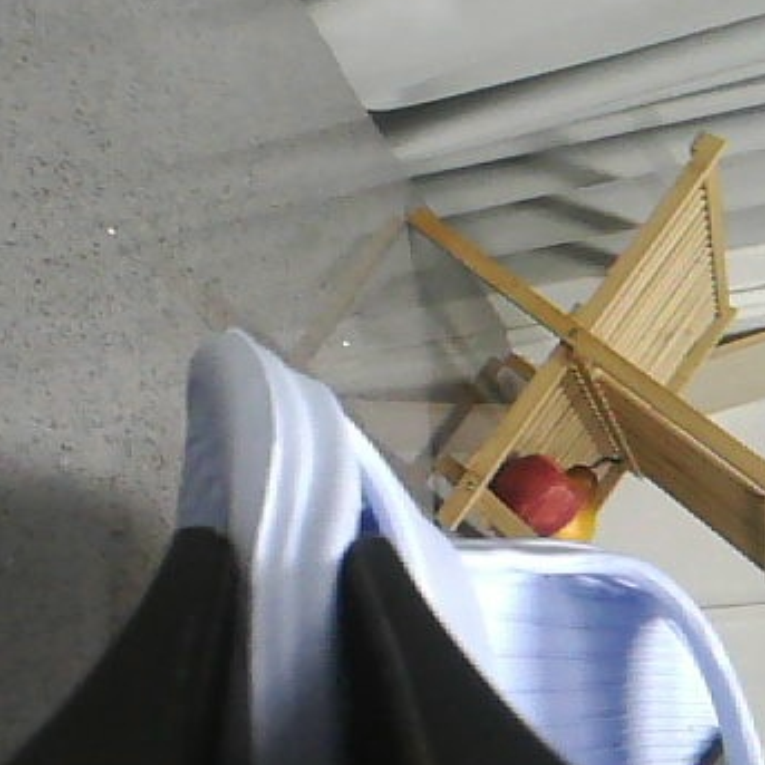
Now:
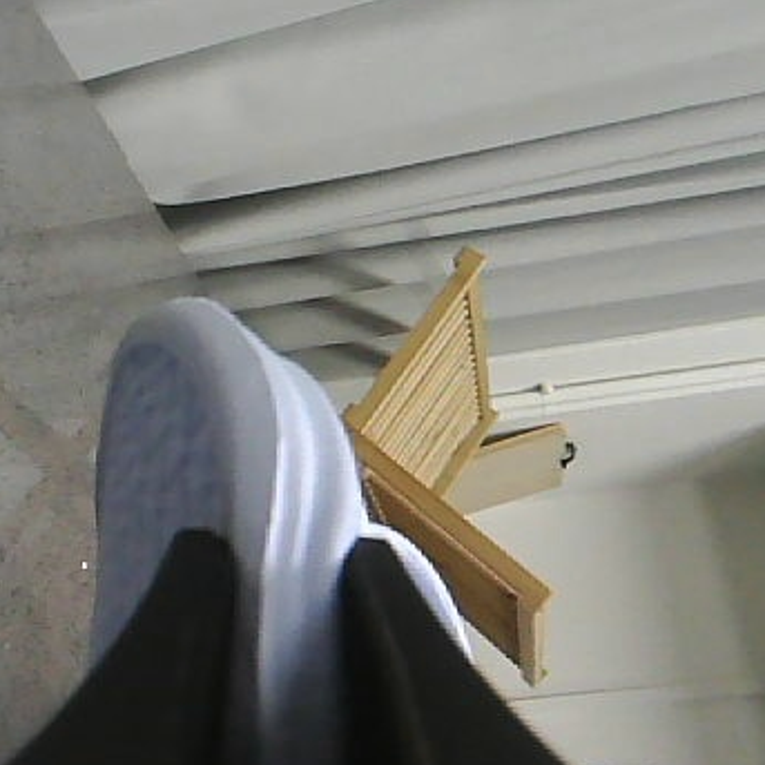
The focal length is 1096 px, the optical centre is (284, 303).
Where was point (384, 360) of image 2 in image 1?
[611, 259]
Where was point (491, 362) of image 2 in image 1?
[731, 256]
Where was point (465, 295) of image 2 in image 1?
[702, 185]
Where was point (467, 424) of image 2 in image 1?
[702, 323]
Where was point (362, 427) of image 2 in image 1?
[590, 326]
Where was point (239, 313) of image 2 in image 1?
[456, 215]
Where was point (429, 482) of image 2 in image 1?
[663, 381]
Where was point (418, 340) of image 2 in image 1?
[649, 235]
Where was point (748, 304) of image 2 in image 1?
out of view
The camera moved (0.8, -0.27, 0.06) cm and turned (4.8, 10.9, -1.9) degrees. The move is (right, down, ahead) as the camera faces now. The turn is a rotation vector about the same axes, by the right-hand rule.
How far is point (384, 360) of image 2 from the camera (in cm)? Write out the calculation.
In image 1: (611, 259)
Lens distortion: small
With the camera's turn undone = (611, 259) rotated by (-4.8, -10.9, 1.9) degrees = (393, 358)
Disparity in x = 393 - 384 = 9 px, too small to triangulate
Estimated depth ≈ 130.7 cm
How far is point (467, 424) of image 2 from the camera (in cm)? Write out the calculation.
In image 1: (702, 323)
Lens distortion: small
With the camera's turn undone = (702, 323) rotated by (-4.8, -10.9, 1.9) degrees = (476, 422)
Disparity in x = 476 - 467 = 9 px, too small to triangulate
Estimated depth ≈ 132.4 cm
